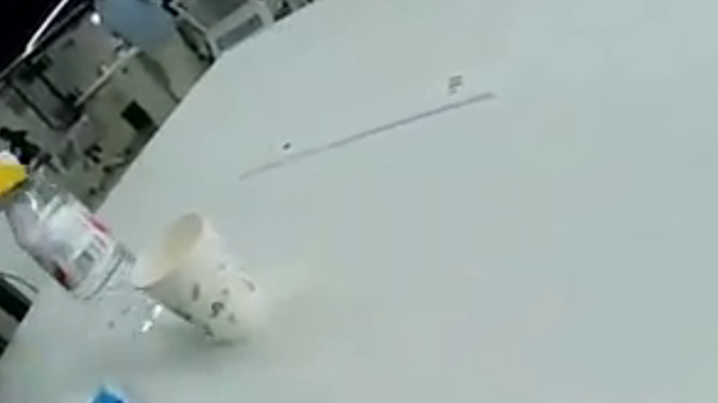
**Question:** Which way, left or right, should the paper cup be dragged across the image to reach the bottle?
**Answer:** Left.

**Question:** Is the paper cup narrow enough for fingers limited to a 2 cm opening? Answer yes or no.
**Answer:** No.

